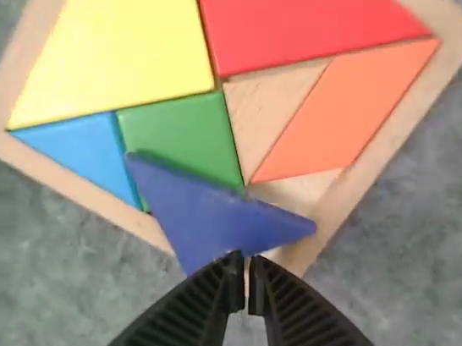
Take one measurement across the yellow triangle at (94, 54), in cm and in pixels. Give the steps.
Actual span ≈ 5.6 cm
Endpoints: (33, 66), (203, 33)
Span in the image = √((203 - 33)² + (66 - 33)²) = 173 px
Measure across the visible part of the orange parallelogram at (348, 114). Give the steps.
Actual span ≈ 2.7 cm
Endpoints: (312, 88), (374, 133)
Span in the image = √((374 - 312)² + (133 - 88)²) = 77 px
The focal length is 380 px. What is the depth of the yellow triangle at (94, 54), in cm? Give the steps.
Depth = focal length × actual span / span in the image = 380 × 5.6 / 173 = 12.3 cm
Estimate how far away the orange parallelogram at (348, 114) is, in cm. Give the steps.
Depth = focal length × actual span / span in the image = 380 × 2.7 / 77 = 13.3 cm
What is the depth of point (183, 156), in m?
0.135
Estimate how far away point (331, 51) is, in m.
0.125
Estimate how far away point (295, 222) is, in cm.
13.7
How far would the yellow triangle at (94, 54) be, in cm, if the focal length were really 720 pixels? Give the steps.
Depth = focal length × actual span / span in the image = 720 × 5.6 / 173 = 23.3 cm
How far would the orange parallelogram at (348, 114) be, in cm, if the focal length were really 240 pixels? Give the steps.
Depth = focal length × actual span / span in the image = 240 × 2.7 / 77 = 8.4 cm
